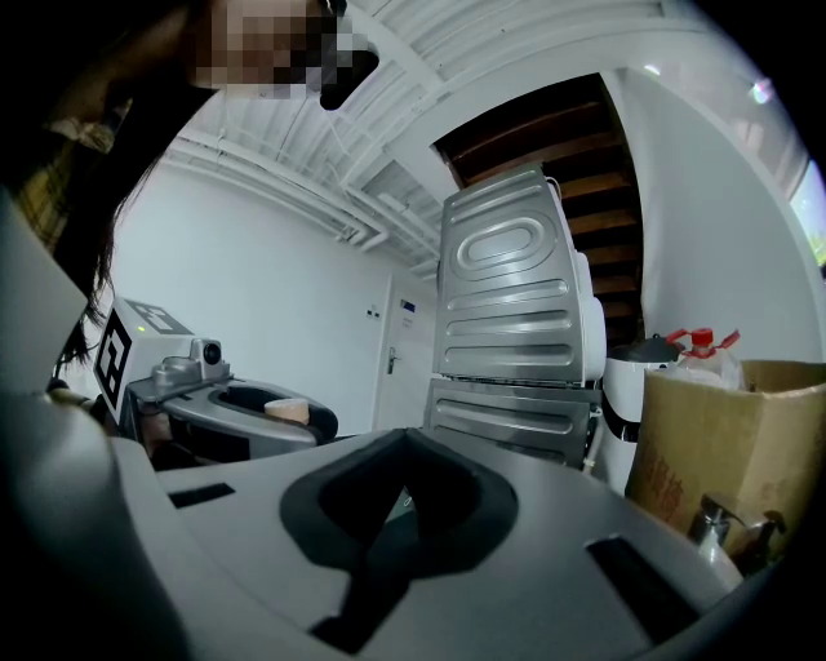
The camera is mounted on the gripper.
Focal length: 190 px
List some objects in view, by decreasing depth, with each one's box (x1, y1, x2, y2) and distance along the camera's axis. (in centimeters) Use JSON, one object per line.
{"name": "white door", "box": [373, 278, 436, 430], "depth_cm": 250.4}
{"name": "silver metal appliance", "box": [426, 165, 605, 467], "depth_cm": 48.9}

